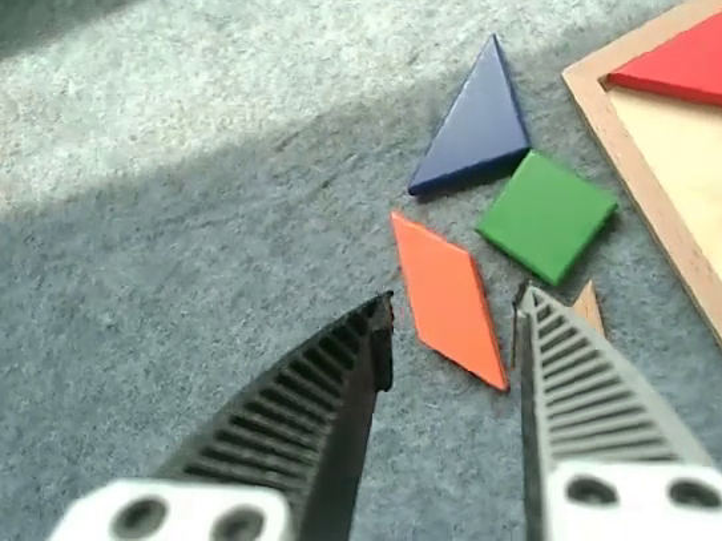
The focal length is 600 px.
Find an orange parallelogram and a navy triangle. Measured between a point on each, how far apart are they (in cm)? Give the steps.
Orange parallelogram: pixel (450, 298), depth ≈ 20.8 cm
Navy triangle: pixel (472, 122), depth ≈ 21.7 cm
Gap in the image plane ≈ 6.3 cm
Depth gap = 21.7 - 20.8 = 0.9 cm
Straight-line distance = √(gap in the image plane² + depth gap²) = √(6.3² + 0.9²) = 6.4 cm
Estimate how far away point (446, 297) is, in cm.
20.9
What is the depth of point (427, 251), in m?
0.213
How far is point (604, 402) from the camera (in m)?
0.091
